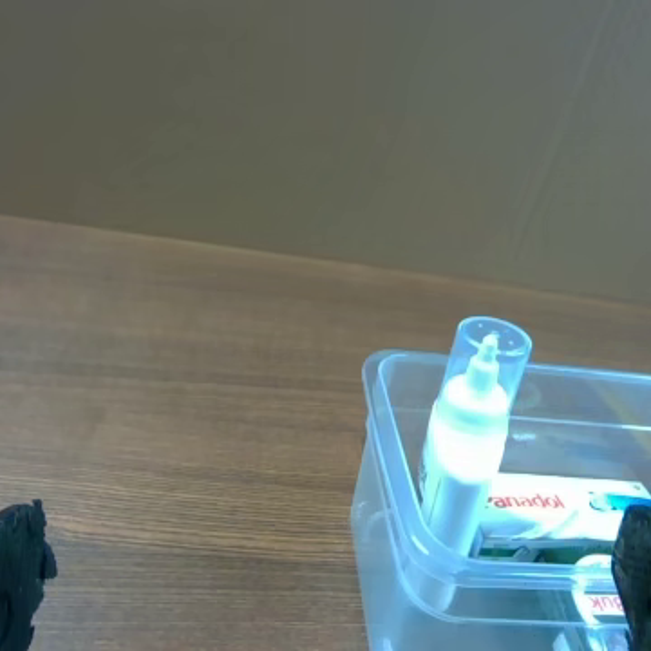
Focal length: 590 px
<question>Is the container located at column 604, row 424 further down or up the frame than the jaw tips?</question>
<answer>The container located at column 604, row 424 is further up in the frame.</answer>
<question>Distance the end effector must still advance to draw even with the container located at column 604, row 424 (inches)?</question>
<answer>Approx. 8.3 in.</answer>
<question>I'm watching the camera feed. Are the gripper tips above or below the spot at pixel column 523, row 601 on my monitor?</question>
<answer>The gripper tips appear above the spot at pixel column 523, row 601 in the shot.</answer>
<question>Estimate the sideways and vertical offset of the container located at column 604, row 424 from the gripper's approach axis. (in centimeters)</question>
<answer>It's 15.7 cm to the right and 12.8 cm down.</answer>
